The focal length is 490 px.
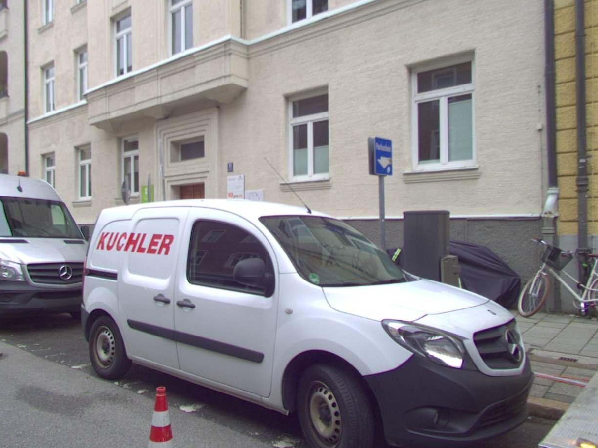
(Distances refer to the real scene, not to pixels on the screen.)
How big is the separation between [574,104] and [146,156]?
1098 centimetres

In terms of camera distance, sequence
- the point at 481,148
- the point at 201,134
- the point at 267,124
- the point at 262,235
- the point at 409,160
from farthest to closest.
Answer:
1. the point at 201,134
2. the point at 267,124
3. the point at 409,160
4. the point at 481,148
5. the point at 262,235

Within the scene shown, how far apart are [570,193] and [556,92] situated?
1.56 meters

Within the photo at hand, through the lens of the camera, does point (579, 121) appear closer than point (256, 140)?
Yes

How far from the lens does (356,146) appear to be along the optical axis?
33.9ft

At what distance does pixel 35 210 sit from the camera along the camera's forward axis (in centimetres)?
891

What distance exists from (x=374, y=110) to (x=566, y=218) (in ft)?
12.7

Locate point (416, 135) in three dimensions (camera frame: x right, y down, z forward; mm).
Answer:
(2211, -1649, 9777)

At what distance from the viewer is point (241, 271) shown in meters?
3.91

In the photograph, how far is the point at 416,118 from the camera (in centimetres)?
980

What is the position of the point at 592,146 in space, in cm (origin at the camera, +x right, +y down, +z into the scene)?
(434, -113, 798)

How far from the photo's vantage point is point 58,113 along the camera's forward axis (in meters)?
17.9

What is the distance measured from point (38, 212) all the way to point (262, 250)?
7.17 meters

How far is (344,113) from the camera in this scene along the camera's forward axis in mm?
10484

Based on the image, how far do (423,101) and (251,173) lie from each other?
172 inches

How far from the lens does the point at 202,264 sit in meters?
4.21

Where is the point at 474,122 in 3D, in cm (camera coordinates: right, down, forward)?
(305, -175, 912)

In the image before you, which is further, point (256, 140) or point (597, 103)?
point (256, 140)

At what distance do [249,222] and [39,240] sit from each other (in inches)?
199

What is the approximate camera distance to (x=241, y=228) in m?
3.93

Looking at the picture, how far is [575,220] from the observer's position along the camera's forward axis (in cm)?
809

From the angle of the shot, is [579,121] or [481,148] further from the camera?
[481,148]

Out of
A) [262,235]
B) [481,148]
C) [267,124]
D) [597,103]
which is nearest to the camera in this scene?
[262,235]
